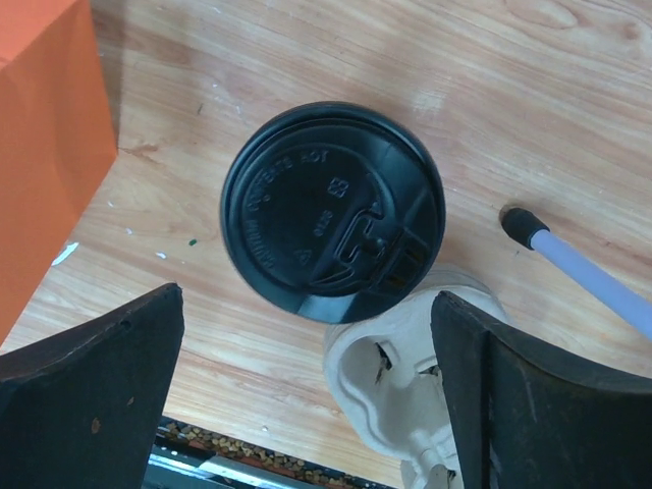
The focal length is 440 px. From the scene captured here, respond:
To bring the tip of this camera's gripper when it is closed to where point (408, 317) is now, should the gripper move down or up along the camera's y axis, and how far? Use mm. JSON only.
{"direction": "down", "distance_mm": 21}

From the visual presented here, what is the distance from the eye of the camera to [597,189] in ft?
0.91

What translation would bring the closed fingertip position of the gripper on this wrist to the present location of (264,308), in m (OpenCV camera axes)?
(-0.037, 0.028, 0.164)

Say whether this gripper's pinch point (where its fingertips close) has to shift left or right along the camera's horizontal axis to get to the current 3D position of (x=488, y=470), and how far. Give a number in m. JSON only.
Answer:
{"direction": "right", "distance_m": 0.043}

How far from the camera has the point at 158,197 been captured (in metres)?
0.29

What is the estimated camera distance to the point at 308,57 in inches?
9.95

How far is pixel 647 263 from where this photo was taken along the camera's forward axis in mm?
293

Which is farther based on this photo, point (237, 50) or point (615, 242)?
point (615, 242)

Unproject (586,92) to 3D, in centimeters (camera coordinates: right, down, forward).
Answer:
(15.3, -9.0, 25.5)

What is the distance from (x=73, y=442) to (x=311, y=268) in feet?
0.34

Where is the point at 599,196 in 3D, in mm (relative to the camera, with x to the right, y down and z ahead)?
(175, -31, 278)

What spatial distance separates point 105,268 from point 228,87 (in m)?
0.15

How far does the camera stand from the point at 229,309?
314 mm

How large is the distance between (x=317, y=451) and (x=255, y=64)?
0.30 m

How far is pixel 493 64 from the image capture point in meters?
0.25

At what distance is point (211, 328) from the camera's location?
321 mm

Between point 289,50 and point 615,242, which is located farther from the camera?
point 615,242

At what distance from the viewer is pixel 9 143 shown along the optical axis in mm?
172

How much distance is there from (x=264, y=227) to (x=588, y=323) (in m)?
0.26

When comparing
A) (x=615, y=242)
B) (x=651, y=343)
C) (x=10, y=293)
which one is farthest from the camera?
(x=651, y=343)

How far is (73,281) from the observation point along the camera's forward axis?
0.31 m

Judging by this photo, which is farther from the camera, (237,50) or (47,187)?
(237,50)

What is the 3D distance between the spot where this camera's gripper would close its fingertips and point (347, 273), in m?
0.03

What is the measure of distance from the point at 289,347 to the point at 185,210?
12.5cm

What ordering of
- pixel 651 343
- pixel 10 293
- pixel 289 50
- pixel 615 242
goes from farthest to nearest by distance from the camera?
pixel 651 343 → pixel 615 242 → pixel 289 50 → pixel 10 293

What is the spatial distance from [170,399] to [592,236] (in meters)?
0.33

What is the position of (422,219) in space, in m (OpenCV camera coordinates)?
(0.036, -0.009, 0.163)
